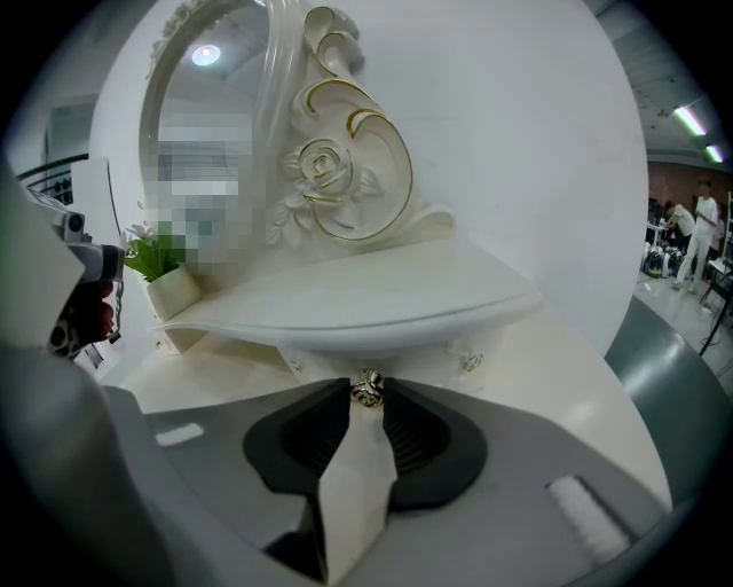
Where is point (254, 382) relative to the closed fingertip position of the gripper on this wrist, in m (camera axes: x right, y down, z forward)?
(-0.141, 0.065, 0.084)

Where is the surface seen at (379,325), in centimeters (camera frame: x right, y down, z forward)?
(0.6, 1.4, 7.3)

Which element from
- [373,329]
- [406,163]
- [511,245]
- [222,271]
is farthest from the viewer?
[222,271]

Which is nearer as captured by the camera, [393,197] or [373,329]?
[373,329]

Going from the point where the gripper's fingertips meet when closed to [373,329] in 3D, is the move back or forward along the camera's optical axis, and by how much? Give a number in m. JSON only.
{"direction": "back", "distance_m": 0.034}

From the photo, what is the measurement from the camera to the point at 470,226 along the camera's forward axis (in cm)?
16.5

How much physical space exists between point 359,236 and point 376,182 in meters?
0.058

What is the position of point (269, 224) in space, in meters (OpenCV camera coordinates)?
(-0.128, -0.091, 0.203)

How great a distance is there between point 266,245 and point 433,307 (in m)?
0.240

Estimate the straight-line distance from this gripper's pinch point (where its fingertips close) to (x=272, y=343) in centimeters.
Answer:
5.6

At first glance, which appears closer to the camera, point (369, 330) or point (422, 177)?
point (369, 330)

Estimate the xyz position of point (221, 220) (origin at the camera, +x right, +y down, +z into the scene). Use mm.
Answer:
(-212, -105, 198)

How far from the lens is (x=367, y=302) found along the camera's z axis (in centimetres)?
9.3

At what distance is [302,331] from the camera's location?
0.276 ft

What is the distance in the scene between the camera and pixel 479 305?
0.215 ft

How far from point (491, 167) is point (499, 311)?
169 millimetres

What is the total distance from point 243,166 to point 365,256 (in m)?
0.190

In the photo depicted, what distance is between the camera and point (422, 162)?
0.141 meters

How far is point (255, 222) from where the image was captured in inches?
7.95

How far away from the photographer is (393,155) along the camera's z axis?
0.447 feet

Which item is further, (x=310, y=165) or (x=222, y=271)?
(x=222, y=271)

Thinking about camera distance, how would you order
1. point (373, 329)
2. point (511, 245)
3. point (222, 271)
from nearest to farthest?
1. point (373, 329)
2. point (511, 245)
3. point (222, 271)

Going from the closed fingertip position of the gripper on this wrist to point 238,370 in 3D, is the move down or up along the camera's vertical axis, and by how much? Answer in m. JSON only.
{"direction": "down", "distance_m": 0.064}

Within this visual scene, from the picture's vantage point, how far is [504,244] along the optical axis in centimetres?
16.7

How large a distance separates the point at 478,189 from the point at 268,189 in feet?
0.778

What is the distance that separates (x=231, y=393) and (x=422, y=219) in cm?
31.7

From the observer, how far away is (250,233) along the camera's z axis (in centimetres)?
21.1
